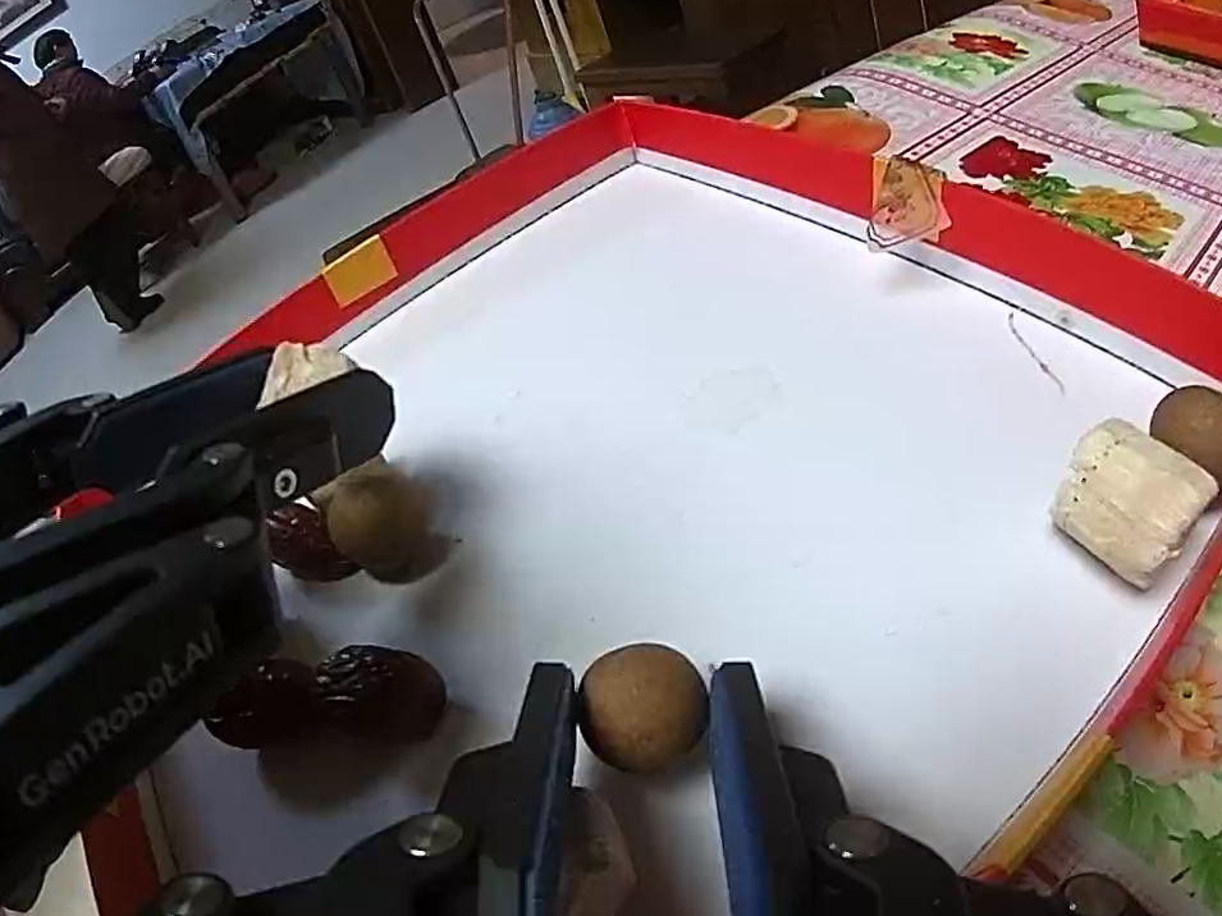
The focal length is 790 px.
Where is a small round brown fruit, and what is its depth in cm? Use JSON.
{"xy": [641, 696], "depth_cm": 11.4}
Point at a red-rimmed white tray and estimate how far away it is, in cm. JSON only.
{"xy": [719, 430], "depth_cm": 18.3}
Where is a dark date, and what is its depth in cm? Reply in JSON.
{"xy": [371, 690], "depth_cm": 14.0}
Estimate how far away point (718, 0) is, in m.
1.356
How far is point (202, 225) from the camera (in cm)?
302.1
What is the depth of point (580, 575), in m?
0.165
